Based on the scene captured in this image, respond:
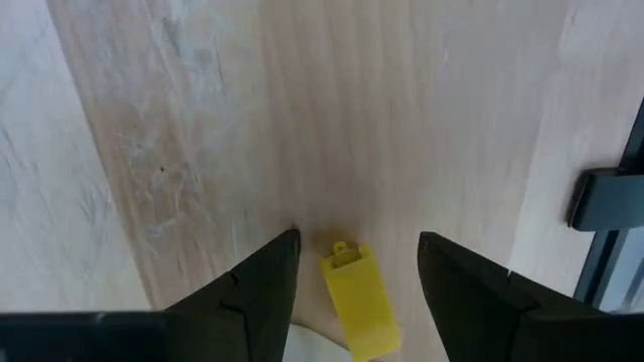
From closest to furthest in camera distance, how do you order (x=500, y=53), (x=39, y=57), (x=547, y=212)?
(x=39, y=57) → (x=500, y=53) → (x=547, y=212)

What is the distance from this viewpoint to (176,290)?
108 mm

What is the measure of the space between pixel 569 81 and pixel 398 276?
0.288 ft

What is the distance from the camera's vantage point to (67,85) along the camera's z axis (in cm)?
7.7

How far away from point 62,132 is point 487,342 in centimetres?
11.1

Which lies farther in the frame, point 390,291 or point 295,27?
point 390,291

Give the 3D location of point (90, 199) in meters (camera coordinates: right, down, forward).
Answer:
(-0.065, 0.004, 0.089)

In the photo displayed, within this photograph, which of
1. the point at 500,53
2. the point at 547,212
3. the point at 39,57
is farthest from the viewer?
the point at 547,212

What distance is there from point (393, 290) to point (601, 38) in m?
0.108

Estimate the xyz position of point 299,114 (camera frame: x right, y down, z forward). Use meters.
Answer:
(-0.007, -0.020, 0.091)

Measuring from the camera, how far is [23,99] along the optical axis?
0.076 metres

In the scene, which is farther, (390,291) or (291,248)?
(390,291)

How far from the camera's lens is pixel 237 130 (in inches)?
3.51

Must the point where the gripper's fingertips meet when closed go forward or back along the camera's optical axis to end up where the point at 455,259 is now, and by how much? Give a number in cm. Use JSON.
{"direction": "back", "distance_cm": 2.7}

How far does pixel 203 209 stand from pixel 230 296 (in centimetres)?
4.0

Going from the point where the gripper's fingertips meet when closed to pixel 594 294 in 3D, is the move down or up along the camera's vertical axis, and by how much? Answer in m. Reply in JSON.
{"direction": "down", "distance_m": 0.034}

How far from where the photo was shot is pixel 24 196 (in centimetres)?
8.5

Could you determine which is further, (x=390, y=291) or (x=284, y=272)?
(x=390, y=291)

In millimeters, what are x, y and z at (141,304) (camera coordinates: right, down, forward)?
(-61, 40, 107)

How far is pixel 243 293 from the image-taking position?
2.57 inches

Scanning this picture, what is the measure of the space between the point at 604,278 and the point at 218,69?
0.616 ft

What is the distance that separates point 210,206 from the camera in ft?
0.319

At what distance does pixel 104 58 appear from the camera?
0.076 m

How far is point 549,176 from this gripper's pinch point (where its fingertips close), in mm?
77

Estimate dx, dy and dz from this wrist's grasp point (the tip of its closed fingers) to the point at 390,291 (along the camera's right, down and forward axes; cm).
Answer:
(1.6, 2.3, 1.9)

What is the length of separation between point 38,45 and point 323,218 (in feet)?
0.276

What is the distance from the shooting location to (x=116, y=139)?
0.275ft
